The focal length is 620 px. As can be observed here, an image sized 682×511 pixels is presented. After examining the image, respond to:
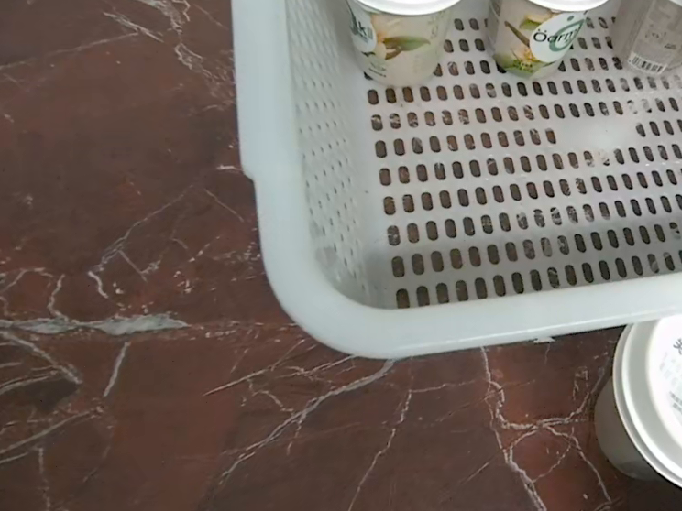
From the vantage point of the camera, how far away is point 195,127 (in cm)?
34.3

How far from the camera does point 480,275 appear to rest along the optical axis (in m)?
0.30

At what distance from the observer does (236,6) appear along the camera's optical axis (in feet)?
0.77

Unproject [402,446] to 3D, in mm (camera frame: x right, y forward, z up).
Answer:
(29, 274, -78)

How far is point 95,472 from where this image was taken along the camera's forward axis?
27.8 centimetres

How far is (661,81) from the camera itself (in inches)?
13.64

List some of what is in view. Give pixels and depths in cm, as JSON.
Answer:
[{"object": "basket", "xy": [586, 183], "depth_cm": 31.7}]

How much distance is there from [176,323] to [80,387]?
0.04 m

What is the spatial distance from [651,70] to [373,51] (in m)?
0.17

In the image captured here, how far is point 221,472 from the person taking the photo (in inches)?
10.84

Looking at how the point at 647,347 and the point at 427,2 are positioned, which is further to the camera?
the point at 427,2

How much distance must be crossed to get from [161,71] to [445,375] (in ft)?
0.69

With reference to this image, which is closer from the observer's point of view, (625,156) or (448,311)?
(448,311)

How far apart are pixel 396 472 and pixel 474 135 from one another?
16.7cm

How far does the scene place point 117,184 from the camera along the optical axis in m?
0.33

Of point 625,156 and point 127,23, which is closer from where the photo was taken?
point 625,156

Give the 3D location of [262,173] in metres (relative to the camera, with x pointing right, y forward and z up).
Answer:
(-0.022, 0.208, 0.024)

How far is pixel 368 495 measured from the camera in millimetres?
267
